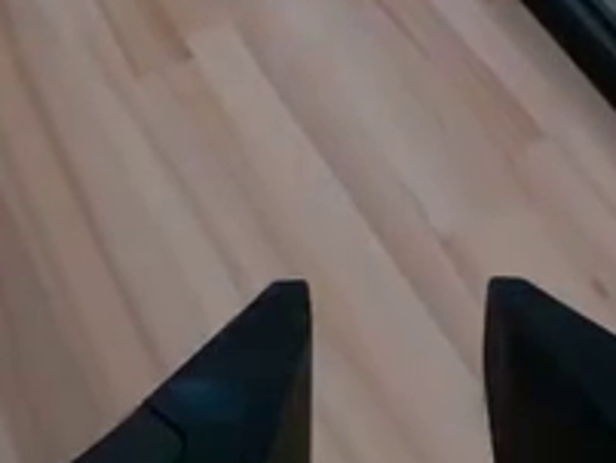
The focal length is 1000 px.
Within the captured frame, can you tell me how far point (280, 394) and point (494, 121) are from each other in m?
0.348

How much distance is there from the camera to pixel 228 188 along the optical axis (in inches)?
14.51

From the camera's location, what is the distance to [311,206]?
37.1 cm

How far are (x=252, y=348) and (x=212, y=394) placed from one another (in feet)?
0.033

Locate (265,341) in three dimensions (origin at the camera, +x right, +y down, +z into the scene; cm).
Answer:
(-0.4, 0.9, 8.8)

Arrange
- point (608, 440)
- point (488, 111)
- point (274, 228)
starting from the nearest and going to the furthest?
1. point (608, 440)
2. point (274, 228)
3. point (488, 111)

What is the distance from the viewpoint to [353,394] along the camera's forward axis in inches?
13.16

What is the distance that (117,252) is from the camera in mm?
346

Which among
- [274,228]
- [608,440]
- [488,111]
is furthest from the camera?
[488,111]

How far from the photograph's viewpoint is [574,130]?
1.365 ft

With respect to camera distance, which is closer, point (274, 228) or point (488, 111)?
point (274, 228)

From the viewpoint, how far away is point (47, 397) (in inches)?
12.38

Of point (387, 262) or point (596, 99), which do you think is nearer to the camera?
point (387, 262)

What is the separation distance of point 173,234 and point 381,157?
0.090m

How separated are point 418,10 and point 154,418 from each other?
15.19 inches

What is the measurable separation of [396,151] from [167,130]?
0.090 metres

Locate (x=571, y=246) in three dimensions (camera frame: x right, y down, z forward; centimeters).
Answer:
(10.1, 0.5, 38.3)

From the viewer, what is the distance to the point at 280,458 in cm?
7.7

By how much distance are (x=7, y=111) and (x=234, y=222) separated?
95 mm

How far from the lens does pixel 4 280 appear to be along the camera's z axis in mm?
333

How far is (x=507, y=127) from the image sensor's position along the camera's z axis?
0.410 m

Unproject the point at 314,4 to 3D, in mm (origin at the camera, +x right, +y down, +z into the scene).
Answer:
(3, -99, 428)
